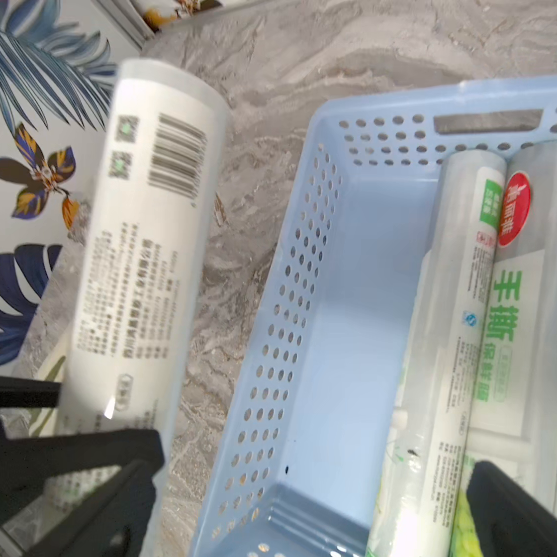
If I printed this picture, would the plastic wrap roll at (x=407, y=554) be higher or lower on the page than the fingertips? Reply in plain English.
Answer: The plastic wrap roll at (x=407, y=554) is lower in the picture.
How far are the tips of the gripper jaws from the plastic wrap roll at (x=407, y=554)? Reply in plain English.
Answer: From the end effector fingertips to the plastic wrap roll at (x=407, y=554) it is 150mm.
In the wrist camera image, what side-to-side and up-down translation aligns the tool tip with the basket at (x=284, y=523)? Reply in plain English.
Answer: To aim the arm at the basket at (x=284, y=523), jog it 27mm left and 190mm down.
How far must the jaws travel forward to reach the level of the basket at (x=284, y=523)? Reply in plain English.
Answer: In the pointing direction, the distance still to close between the jaws and the basket at (x=284, y=523) is 103mm.
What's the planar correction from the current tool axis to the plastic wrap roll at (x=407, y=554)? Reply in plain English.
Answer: In the gripper's frame, pointing the fingers straight at the plastic wrap roll at (x=407, y=554) calls for a shift of 53mm right and 131mm down.
